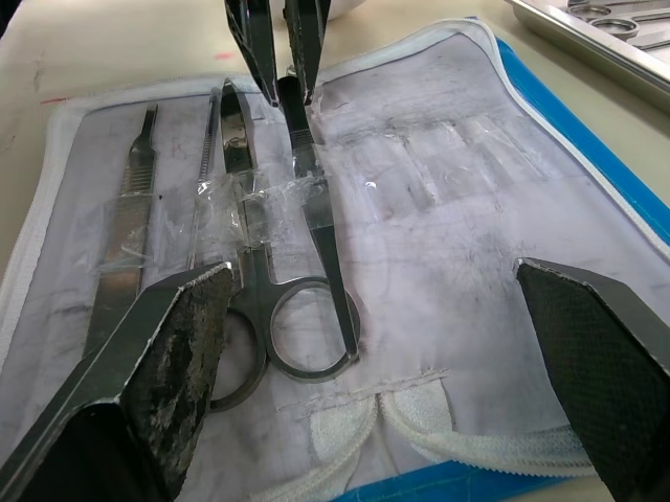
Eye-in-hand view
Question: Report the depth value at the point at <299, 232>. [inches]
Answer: It's roughly 4.5 inches from the lens.

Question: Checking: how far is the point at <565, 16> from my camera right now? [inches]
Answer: The point at <565, 16> sits about 7.2 inches away.

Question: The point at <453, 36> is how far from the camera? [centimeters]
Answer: Looks like 17.1 centimeters.

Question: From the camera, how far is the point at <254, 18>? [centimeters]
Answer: Around 13.8 centimeters.

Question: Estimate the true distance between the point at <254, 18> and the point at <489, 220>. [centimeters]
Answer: Estimated: 10.2 centimeters.

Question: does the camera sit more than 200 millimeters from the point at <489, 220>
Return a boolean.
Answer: False

